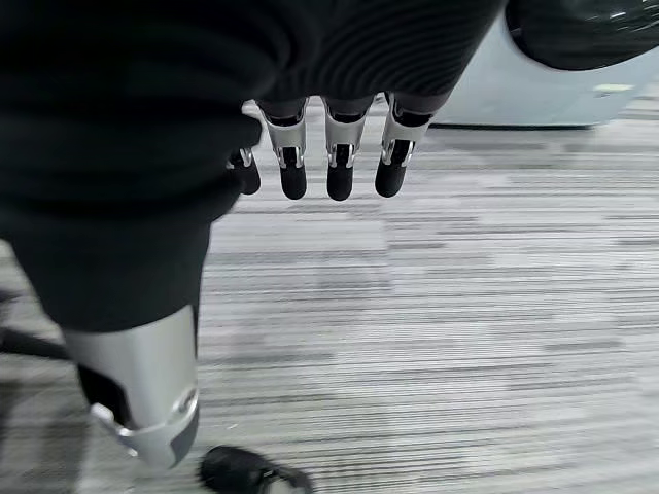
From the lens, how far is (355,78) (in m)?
0.08

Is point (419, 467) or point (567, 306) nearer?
point (419, 467)

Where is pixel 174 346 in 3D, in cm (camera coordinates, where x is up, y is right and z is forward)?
(-1.9, -3.1, 7.4)

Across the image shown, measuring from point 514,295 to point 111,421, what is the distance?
75.4 cm

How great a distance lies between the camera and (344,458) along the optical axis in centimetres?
53.6

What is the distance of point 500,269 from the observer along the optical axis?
69.5 centimetres

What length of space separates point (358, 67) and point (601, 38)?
865mm

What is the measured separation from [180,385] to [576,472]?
0.74 metres

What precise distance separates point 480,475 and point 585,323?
0.38 metres

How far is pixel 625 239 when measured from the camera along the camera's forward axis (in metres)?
0.74

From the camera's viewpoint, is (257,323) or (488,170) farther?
(488,170)

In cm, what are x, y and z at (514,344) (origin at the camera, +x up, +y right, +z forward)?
(-15.7, 39.1, 62.9)

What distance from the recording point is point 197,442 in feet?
1.76

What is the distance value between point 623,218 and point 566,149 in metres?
0.22

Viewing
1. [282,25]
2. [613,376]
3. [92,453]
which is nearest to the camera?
[282,25]

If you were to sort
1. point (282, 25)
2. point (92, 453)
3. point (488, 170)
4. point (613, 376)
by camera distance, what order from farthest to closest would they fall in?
1. point (488, 170)
2. point (613, 376)
3. point (92, 453)
4. point (282, 25)

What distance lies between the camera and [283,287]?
653 mm

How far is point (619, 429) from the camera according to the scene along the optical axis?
57.4 cm

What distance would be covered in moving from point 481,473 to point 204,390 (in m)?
0.49

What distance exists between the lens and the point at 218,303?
2.079ft

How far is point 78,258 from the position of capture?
0.176ft

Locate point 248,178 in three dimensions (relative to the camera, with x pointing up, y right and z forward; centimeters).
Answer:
(4.2, -3.2, 16.1)

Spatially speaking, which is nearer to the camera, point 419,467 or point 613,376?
point 419,467
